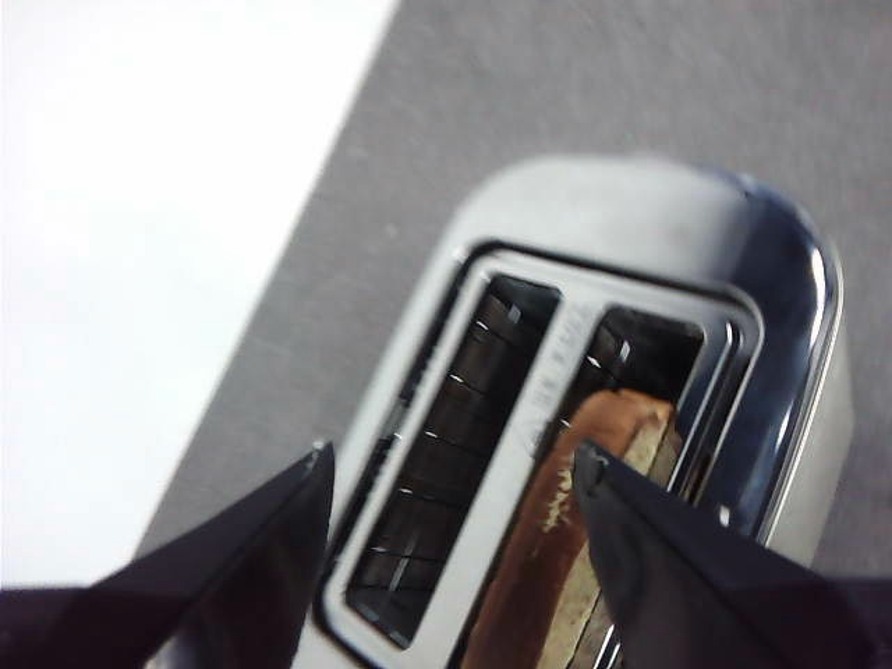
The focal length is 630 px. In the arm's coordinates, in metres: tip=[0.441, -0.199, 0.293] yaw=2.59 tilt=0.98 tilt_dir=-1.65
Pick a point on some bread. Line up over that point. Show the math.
Bread: pixel (559, 556)
Going straight down, the gripper lands at: (563, 523)
Gap right in the image ≈ -0.002 m
Gap up in the image ≈ -0.007 m
Image right, in the arm's axes = (cos(yaw), sin(yaw)) = (cos(2.59), sin(2.59)) = (-0.852, 0.524)
Image up, in the arm's axes = (-sin(yaw), cos(yaw)) = (-0.524, -0.852)
Move = gap right × image right + gap up × image up = -0.002 × (-0.852, 0.524) + (-0.007) × (-0.524, -0.852) = (0.005, 0.005) m
Target = tip + move = (0.441, -0.199) + (0.005, 0.005) = (0.446, -0.194) m
Length of the move = √(0.005² + 0.005²) = 0.007 m
Lined up already (within 0.02 m)? 0.007 < 0.02, so yes
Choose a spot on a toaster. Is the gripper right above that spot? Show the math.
Toaster: pixel (779, 294)
Going straight down, the gripper lands at: (563, 523)
Gap right in the image ≈ 0.056 m
Gap up in the image ≈ 0.072 m
Image right, in the arm's axes = (cos(yaw), sin(yaw)) = (cos(2.59), sin(2.59)) = (-0.852, 0.524)
Image up, in the arm's axes = (-sin(yaw), cos(yaw)) = (-0.524, -0.852)
Move = gap right × image right + gap up × image up = 0.056 × (-0.852, 0.524) + 0.072 × (-0.524, -0.852) = (-0.085, -0.032) m
Target = tip + move = (0.441, -0.199) + (-0.085, -0.032) = (0.356, -0.231) m
Length of the move = √((-0.085)² + (-0.032)²) = 0.091 m
Lined up (within 0.02 m)? 0.091 ≥ 0.02, so no
